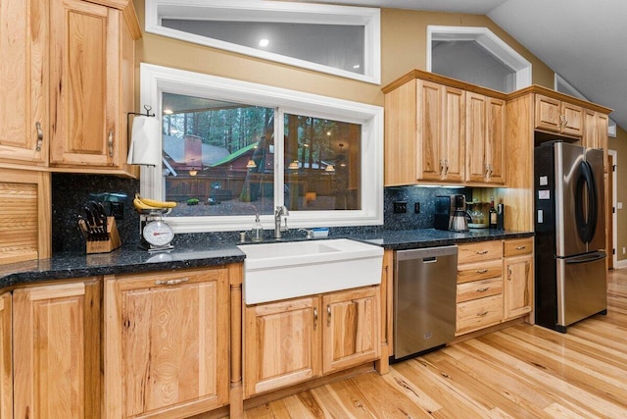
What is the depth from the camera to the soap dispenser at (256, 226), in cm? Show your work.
Opposite edges: (258, 213), (256, 242)
Actual size parallel to the image plane ≈ 21.5 cm
Size in the image = √((258 − 256)² + (242 − 213)²) = 29 px
Focal length ≈ 300 px
Distance from the camera = focal length × actual size / size in the image = 300 × 21.5 / 29 = 222.4 cm
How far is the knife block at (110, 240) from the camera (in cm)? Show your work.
Opposite edges: (107, 216), (107, 252)
Actual size parallel to the image plane ≈ 20.8 cm
Size in the image = 252 − 216 = 36 px
Distance from the camera = focal length × actual size / size in the image = 300 × 20.8 / 36 = 173.3 cm
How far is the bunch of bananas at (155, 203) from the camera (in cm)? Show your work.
Opposite edges: (133, 198), (175, 207)
Actual size parallel to the image plane ≈ 25.4 cm
Size in the image = √((175 − 133)² + (207 − 198)²) = 43 px
Distance from the camera = focal length × actual size / size in the image = 300 × 25.4 / 43 = 177.2 cm
